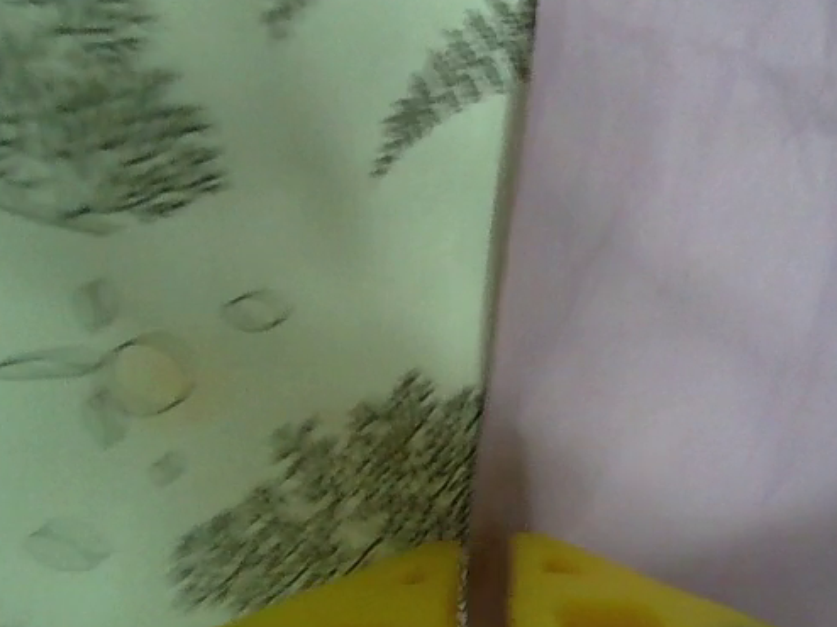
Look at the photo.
[request] If I'm looking through this camera, how far away is the pink paper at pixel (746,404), in centimetres? A rough figure will do. Just the number.
[reply] 10
[request] Determine the lateral and vertical displacement of the end effector required to align it with the pink paper in the gripper's own frame. (Unit: centimetres) A rough figure will do. Just the number. Count left and down as positive.
[reply] [-4, -2]
